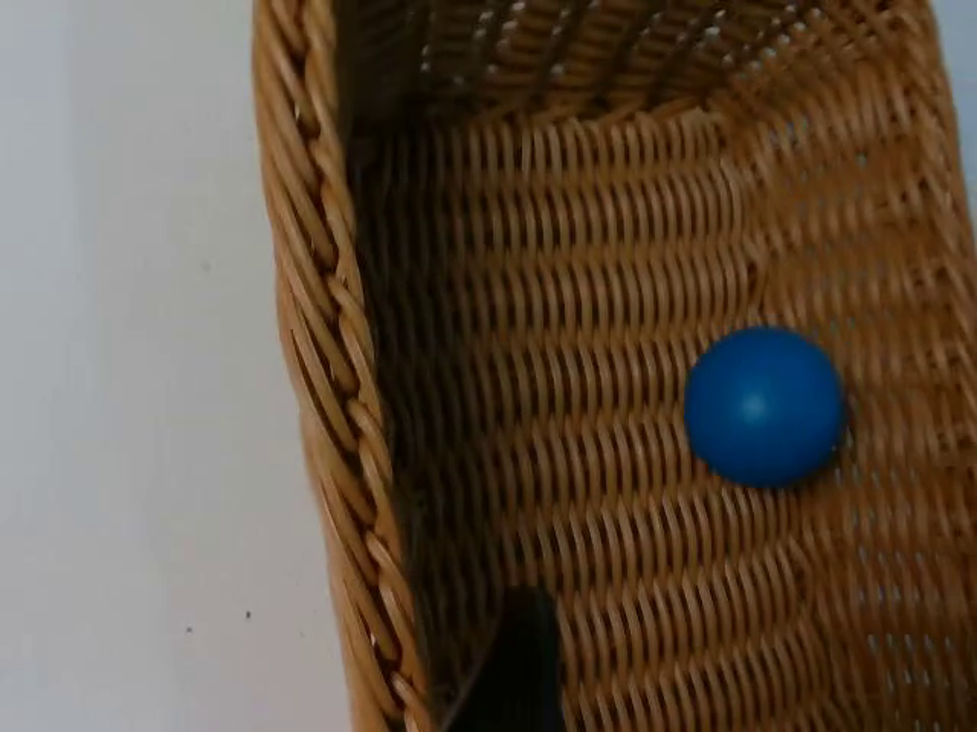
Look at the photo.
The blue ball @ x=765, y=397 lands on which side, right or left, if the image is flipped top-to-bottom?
Right.
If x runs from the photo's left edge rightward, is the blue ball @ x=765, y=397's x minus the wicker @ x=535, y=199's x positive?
Yes.
